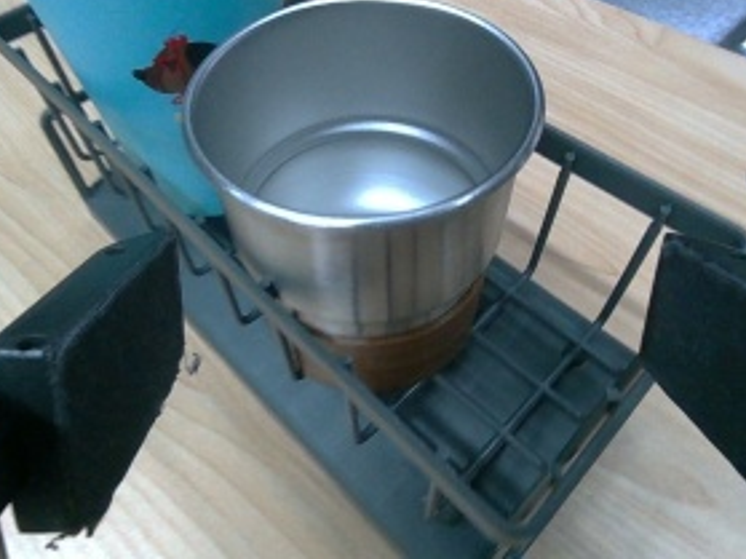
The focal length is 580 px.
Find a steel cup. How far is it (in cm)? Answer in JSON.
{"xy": [370, 169], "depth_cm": 16.4}
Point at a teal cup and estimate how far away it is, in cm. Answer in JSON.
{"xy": [151, 9], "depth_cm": 14.0}
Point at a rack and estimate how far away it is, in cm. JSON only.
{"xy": [485, 410], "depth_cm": 17.7}
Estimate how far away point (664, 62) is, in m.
0.336
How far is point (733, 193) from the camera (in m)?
0.272
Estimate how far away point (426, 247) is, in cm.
11.3
